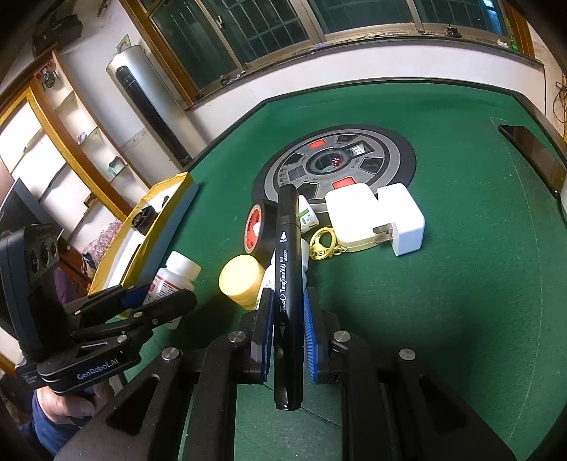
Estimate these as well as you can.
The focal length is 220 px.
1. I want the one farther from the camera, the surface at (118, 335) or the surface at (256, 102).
The surface at (256, 102).
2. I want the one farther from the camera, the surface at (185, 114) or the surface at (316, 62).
The surface at (185, 114).
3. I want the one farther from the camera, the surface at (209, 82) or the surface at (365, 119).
The surface at (209, 82).
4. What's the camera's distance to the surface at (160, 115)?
Close to 1.42 m.
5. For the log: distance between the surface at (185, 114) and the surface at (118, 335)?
Approximately 2.12 m.
